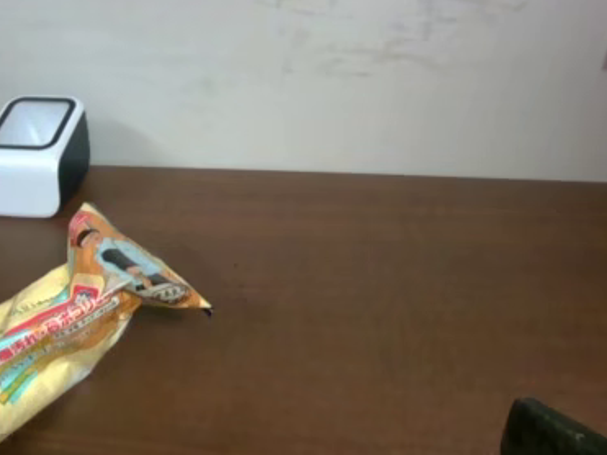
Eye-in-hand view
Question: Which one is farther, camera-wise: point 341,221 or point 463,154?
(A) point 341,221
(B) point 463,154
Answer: (B)

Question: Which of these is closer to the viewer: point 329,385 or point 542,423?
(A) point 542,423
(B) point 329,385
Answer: (A)

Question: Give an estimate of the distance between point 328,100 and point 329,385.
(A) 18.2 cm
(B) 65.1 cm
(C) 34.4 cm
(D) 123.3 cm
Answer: (C)

